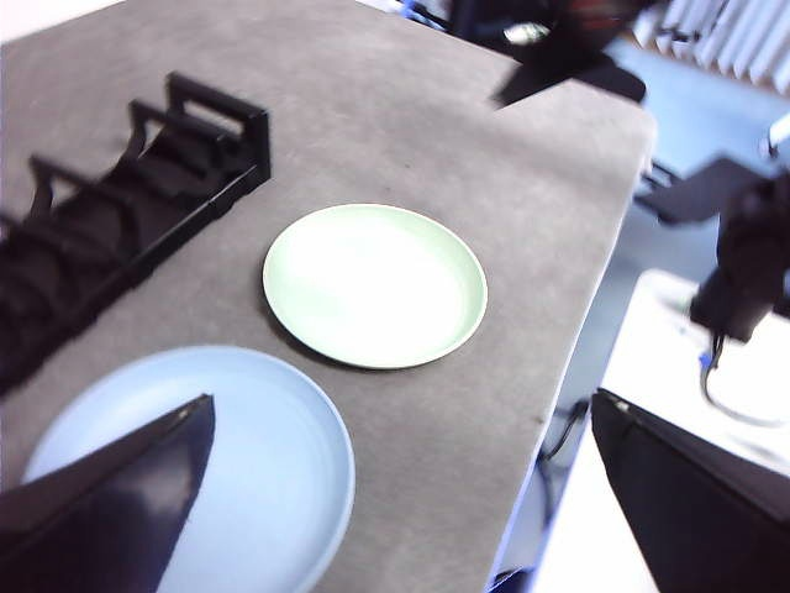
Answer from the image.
The depth at the blue plate @ (254, 465) is 0.389 m.
Lining my fingers up with the rack @ (117, 204) takes a sideways move of 0.229 m left.
According to the wrist camera, the blue plate @ (254, 465) sits relative to the claw's center line at 0.174 m down.
The depth of the rack @ (117, 204) is 0.450 m.
